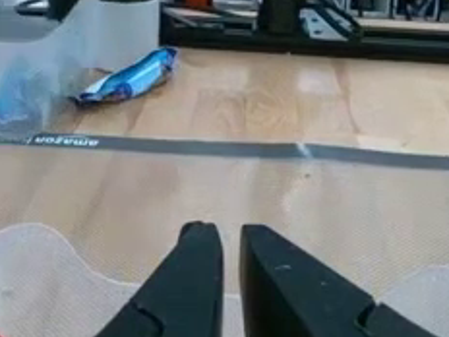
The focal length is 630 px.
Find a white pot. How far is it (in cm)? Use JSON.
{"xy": [120, 31], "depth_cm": 64.7}
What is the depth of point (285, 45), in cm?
74.0
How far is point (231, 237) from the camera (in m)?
0.409
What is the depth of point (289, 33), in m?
0.749
